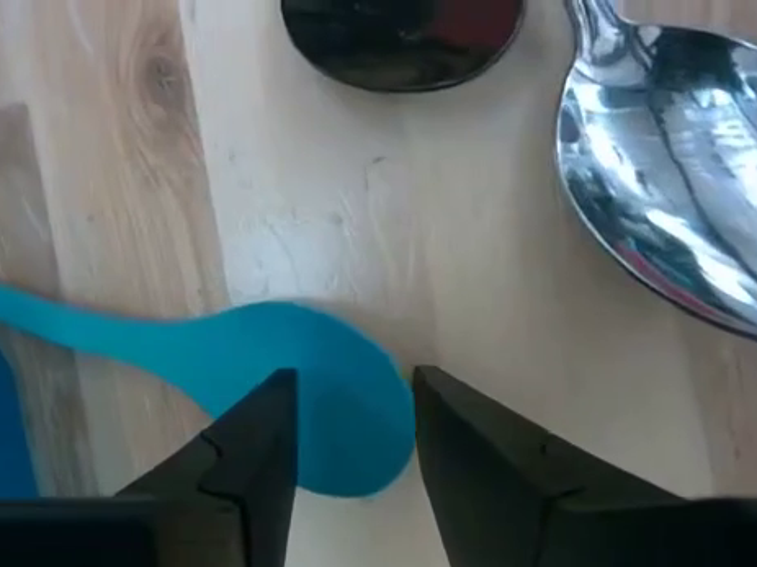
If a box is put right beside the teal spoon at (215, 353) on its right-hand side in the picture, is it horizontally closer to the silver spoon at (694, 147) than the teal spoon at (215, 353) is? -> yes
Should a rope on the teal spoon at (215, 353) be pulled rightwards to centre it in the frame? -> yes
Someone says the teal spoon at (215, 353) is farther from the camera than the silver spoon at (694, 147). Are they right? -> yes
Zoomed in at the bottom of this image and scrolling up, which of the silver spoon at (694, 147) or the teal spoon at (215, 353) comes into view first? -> the teal spoon
